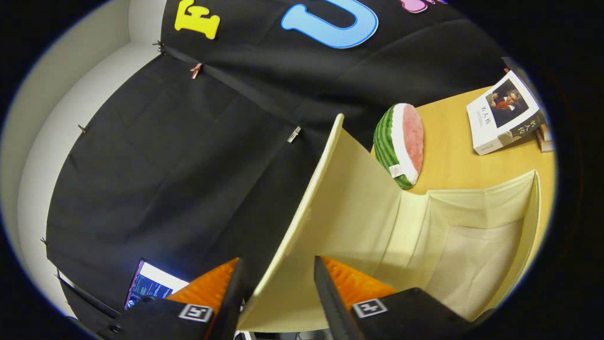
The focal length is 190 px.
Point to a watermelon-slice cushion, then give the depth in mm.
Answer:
(399,144), 447 mm

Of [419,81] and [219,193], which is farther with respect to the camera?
[219,193]

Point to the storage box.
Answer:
[485, 244]

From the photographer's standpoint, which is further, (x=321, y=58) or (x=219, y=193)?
(x=219, y=193)

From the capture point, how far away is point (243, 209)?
0.91 metres

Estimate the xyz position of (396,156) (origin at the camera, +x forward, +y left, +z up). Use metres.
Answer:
(0.460, -0.248, 0.044)

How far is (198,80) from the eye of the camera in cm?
95.5

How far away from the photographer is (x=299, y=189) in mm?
1027

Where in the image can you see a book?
(503,114)

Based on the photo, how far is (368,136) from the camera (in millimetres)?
881

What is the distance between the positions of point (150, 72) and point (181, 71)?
0.27 metres

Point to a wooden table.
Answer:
[456, 161]

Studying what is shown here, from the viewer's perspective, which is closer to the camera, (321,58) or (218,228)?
(321,58)

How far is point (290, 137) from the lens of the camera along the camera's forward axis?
105.6 centimetres

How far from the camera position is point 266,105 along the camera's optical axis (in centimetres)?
98.8

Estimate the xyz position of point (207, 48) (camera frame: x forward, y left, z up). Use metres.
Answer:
(0.755, 0.483, 0.780)

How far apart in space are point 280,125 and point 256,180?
38.5 cm

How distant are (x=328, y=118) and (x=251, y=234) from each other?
0.76 m

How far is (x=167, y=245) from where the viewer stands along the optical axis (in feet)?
2.39

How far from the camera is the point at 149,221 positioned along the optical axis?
71.9cm

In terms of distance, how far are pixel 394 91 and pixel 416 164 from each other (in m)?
0.37

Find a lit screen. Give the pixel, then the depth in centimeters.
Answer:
[148,284], 45.4 centimeters
